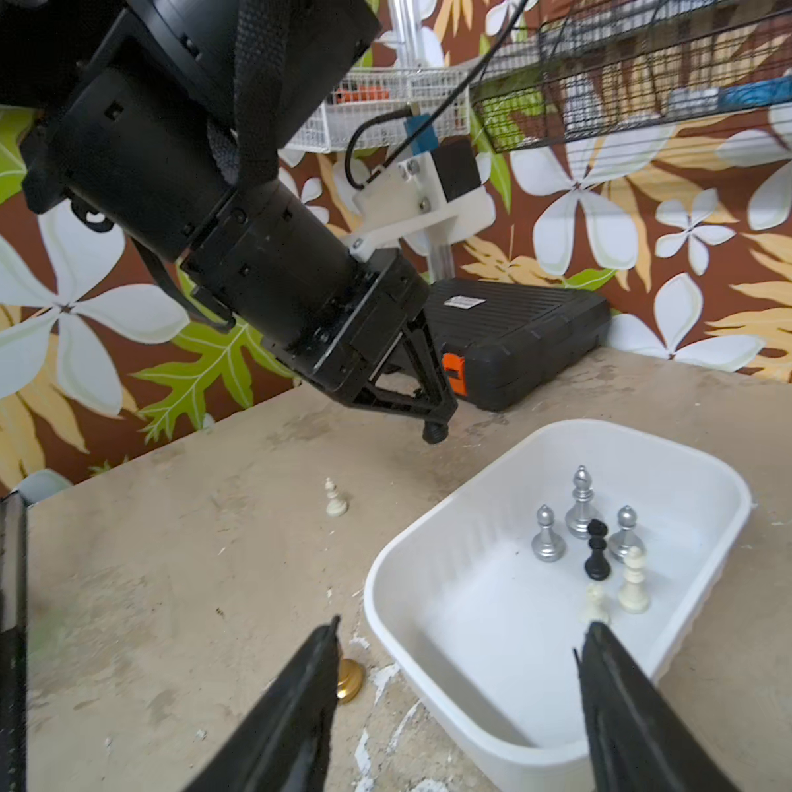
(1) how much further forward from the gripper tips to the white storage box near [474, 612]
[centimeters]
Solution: Around 15.6 centimeters.
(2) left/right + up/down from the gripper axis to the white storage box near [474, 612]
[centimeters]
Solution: 1.1 centimeters right / 18.2 centimeters down.
